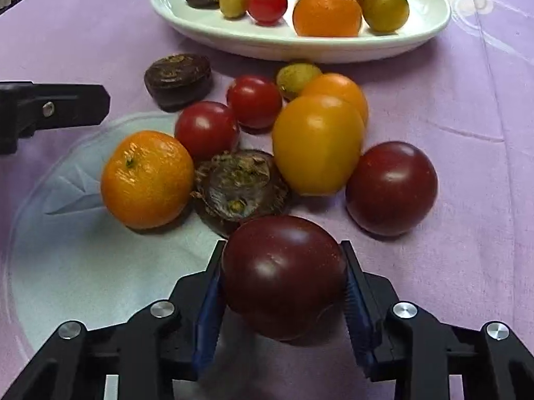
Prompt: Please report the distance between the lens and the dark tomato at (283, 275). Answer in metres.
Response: 0.09 meters.

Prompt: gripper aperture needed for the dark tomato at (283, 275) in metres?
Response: 0.04 meters.

